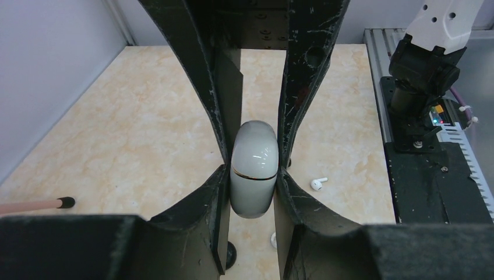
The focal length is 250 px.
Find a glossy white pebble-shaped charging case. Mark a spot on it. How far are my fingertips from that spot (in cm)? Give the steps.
Where the fingertips would meet: at (251, 172), depth ~ 14.9 cm
Glossy white pebble-shaped charging case: at (253, 169), depth ~ 11.0 cm
Ahead = object depth - fingertip depth = 11.0 - 14.9 = -3.9 cm
Right of the fingertips ~ 0.1 cm
Down from the fingertips ~ -0.7 cm
Straight-line distance = sqrt(ahead**2 + right**2 + down**2) = sqrt((-3.9)**2 + 0.1**2 + (-0.7)**2) = 4.0 cm
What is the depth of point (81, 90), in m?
0.674
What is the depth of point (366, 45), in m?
0.637
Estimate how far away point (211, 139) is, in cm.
49.4
